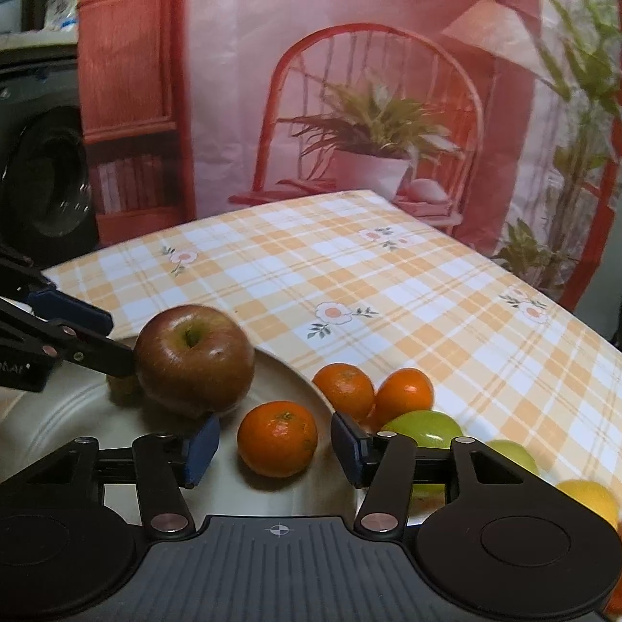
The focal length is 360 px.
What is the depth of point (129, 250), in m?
0.37
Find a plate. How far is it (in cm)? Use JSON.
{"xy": [74, 405], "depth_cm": 19.5}
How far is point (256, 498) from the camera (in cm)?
16.5
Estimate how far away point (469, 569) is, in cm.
4.1
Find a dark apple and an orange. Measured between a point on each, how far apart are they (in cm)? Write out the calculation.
Dark apple: pixel (194, 359), depth ~ 16.9 cm
Orange: pixel (276, 433), depth ~ 16.1 cm
Gap in the image plane ~ 5.2 cm
Depth gap = 16.9 - 16.1 = 0.8 cm
Total distance = sqrt(gap in the image plane**2 + depth gap**2) = sqrt(5.2**2 + 0.8**2) = 5.3 cm
